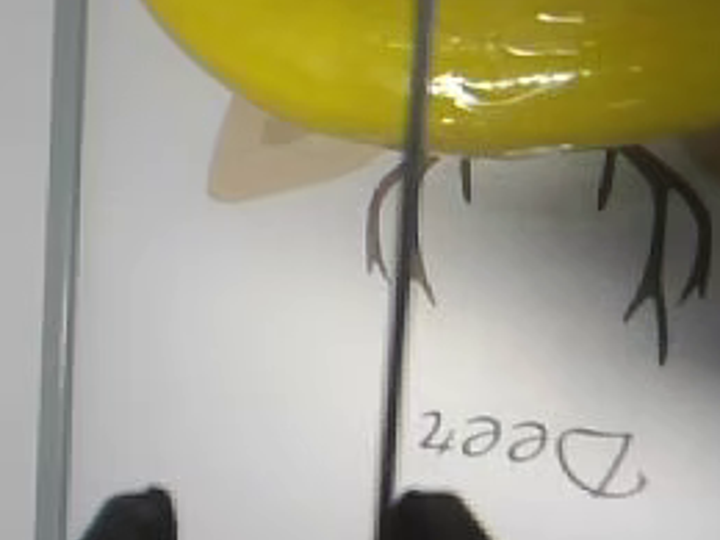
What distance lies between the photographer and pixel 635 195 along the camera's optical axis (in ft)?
0.91

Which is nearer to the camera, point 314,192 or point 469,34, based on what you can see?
point 469,34

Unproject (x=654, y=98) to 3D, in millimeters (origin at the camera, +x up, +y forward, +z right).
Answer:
(30, 243, 51)

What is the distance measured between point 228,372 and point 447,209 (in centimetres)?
6.1

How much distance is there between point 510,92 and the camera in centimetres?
24.6

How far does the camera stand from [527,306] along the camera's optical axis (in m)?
0.28

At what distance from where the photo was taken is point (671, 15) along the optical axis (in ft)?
0.78

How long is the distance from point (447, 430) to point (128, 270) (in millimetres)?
79

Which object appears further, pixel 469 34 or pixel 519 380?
pixel 519 380

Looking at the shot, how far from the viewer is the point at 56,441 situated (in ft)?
1.02

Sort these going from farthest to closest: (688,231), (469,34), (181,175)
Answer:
(181,175)
(688,231)
(469,34)

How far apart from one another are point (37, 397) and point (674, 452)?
0.469 feet

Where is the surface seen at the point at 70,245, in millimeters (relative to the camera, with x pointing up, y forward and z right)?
(6, 305, -66)

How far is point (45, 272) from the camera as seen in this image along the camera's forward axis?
30.7 cm

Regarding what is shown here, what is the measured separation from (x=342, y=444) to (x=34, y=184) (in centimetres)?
9.3

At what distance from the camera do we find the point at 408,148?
26.2 cm

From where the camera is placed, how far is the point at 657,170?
275mm

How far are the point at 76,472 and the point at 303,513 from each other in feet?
0.18

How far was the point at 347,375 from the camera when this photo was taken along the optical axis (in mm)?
294

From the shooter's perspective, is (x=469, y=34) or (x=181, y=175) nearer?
(x=469, y=34)

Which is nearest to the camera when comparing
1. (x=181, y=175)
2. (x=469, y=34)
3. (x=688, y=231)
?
(x=469, y=34)

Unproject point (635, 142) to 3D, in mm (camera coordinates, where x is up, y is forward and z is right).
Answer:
(24, 255, 50)

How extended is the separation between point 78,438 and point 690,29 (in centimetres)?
16.2
